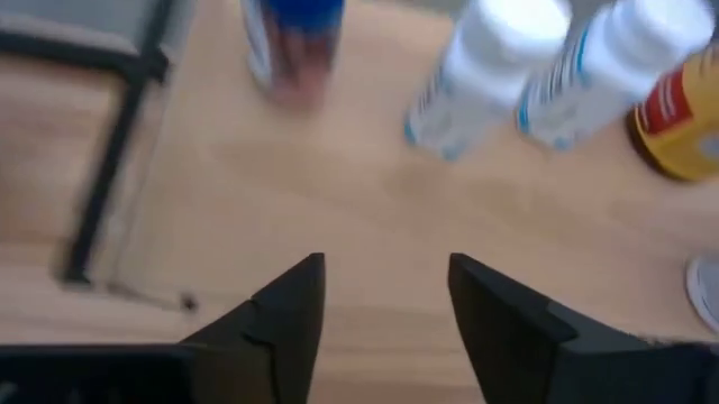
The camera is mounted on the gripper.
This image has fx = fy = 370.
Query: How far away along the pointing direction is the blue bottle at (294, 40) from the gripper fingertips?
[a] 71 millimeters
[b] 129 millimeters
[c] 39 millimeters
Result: a
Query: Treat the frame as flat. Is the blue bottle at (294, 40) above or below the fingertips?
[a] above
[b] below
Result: a
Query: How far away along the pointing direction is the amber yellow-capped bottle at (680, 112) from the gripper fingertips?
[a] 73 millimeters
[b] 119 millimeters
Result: b
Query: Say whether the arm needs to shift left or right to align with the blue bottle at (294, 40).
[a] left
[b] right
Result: a
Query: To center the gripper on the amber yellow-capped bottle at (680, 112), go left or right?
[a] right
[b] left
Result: a
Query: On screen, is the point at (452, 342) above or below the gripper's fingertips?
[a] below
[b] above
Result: a
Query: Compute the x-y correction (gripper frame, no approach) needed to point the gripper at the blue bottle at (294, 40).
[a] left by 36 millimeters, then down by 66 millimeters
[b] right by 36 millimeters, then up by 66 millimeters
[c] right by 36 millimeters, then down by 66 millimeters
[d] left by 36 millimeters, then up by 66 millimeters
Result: d
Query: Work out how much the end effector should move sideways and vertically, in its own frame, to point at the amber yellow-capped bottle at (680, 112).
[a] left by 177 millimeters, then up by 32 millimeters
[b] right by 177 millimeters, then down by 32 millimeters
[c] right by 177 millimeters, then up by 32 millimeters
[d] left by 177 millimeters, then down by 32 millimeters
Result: c
